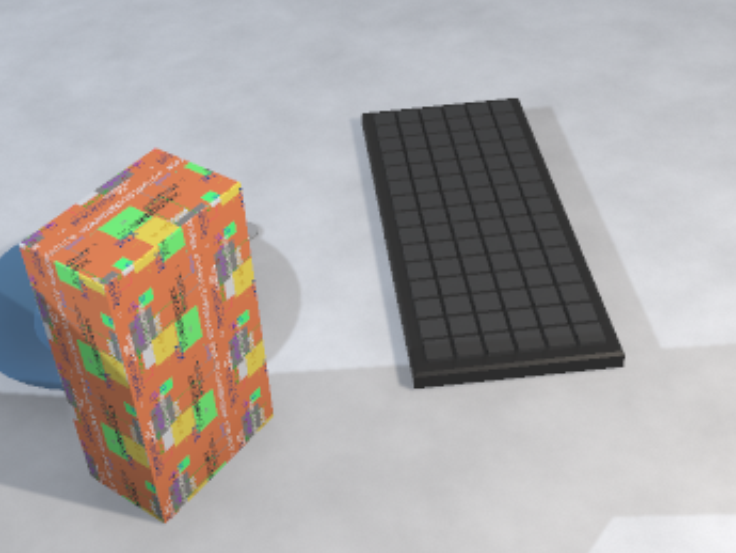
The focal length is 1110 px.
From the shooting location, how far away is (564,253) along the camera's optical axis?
29.70 inches

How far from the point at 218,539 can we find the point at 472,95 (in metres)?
0.480

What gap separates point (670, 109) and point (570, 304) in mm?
273

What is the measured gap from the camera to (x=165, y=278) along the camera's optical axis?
1.760 feet

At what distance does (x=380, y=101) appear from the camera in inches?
37.09

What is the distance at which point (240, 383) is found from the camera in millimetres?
628

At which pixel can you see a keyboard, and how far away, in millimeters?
(483,248), 761 millimeters

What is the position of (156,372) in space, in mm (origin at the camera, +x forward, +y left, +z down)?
(559, 107, 49)

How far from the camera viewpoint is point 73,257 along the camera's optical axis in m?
0.519

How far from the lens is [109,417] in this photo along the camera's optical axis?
580mm

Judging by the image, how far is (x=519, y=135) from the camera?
0.863m

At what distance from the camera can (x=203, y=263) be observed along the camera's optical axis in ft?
1.832

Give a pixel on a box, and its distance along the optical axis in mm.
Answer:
(154, 327), 544 mm

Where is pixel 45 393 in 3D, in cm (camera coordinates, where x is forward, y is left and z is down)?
(69.7, 20.5, 7.4)
